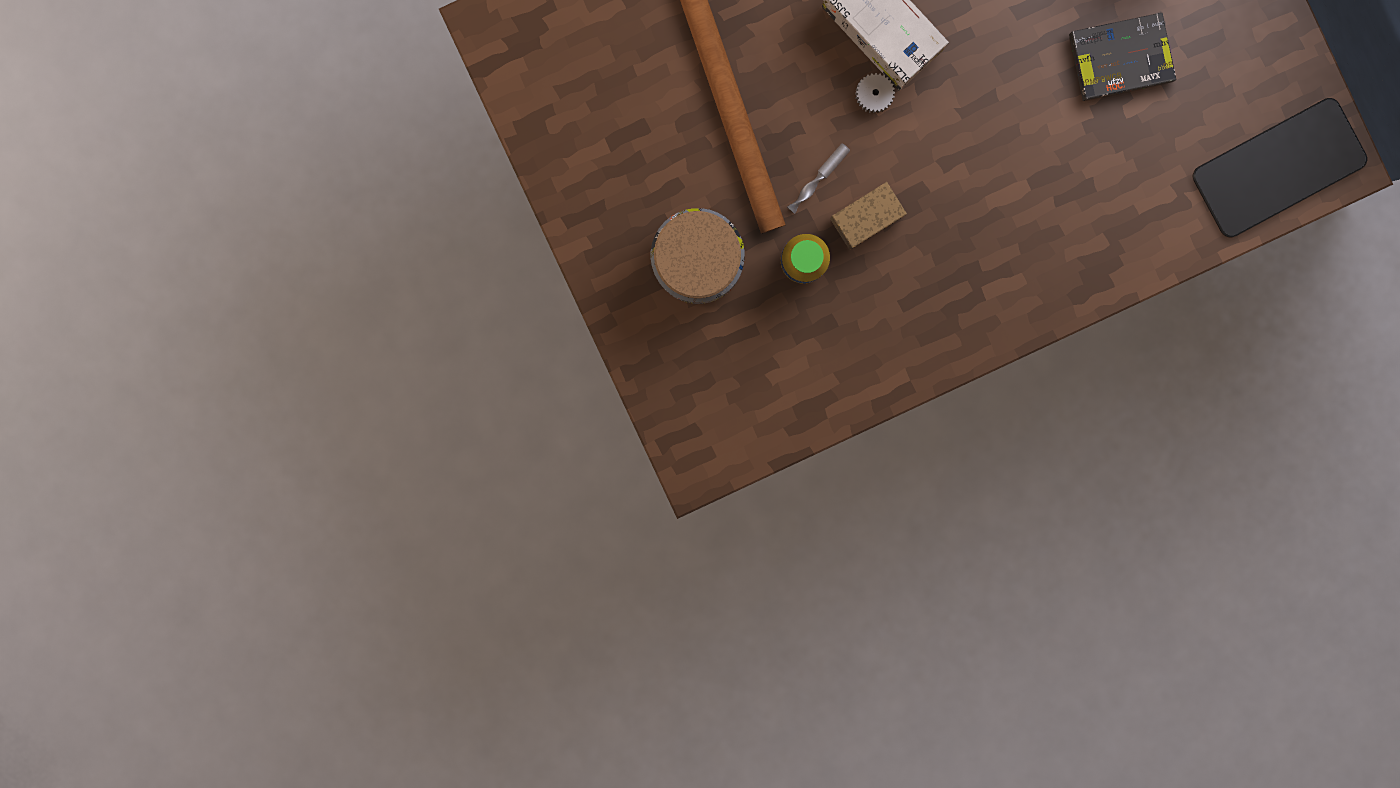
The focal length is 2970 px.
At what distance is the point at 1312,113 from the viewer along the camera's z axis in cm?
284.5

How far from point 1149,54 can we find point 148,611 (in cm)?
139.4

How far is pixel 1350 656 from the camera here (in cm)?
349.2

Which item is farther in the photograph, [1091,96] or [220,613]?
[220,613]

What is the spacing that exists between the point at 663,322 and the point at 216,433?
839mm

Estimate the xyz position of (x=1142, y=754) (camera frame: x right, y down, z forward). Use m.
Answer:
(0.520, 0.424, 3.495)

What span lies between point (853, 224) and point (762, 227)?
0.09 m

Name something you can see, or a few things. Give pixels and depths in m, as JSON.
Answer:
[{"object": "box", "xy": [868, 215], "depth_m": 2.801}, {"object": "bottle", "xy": [805, 258], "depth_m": 2.743}]

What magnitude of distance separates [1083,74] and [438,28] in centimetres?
95.0

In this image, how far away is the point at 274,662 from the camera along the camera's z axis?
3499mm

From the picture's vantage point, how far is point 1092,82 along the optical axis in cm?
282.7

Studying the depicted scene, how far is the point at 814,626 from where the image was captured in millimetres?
3495

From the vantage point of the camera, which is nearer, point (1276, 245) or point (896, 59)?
point (896, 59)

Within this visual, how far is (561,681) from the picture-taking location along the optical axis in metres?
3.50

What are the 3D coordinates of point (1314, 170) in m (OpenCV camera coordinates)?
(0.588, -0.214, 2.845)

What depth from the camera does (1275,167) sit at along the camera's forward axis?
112.02 inches

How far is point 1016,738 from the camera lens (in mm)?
3495
